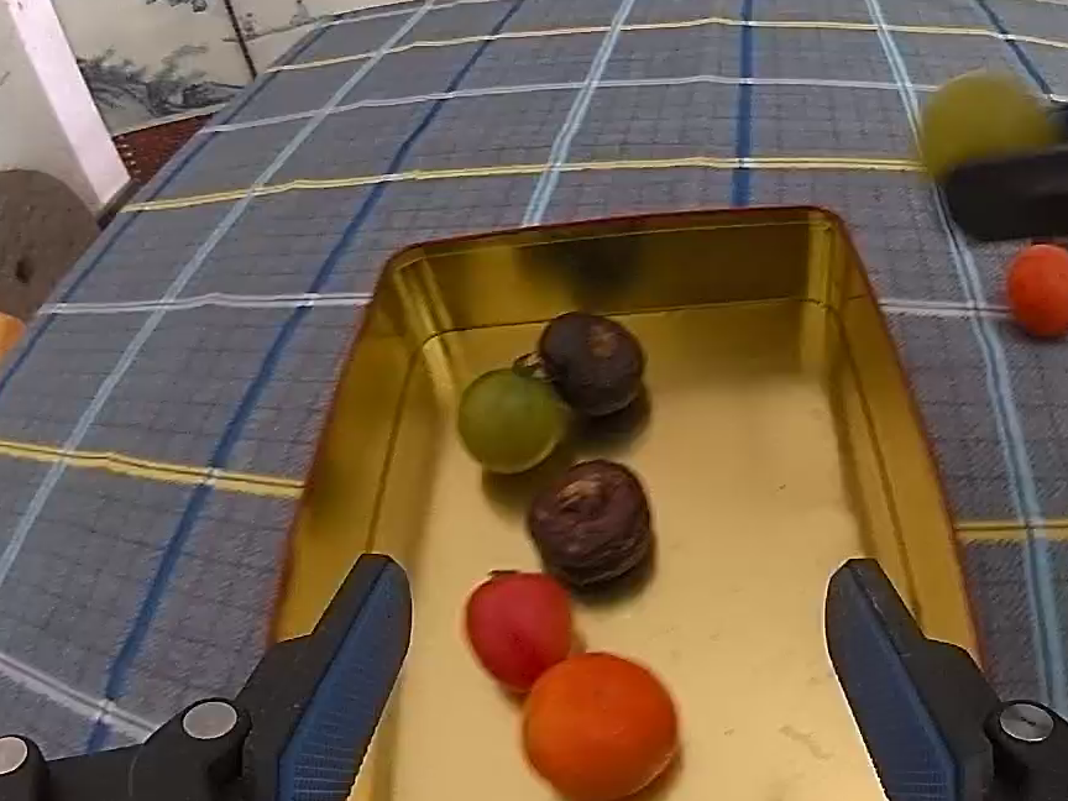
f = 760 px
Q1. In top-left-origin pixel coordinates, would checking whether the y of the orange fruit near 600,727 is below the y of the dark brown fruit near 593,521 numerically return true?
A1. No

Q2. Sweeping a ruler's edge bottom-to-top across the picture, which object does it meet first, the dark brown fruit near 593,521 or the orange fruit near 600,727?
A2. The orange fruit

Q3. If an object at the centre and the gold tin tray near 779,448 were listed from left to right, would the gold tin tray near 779,448 be listed before or after the centre object?
A3. After

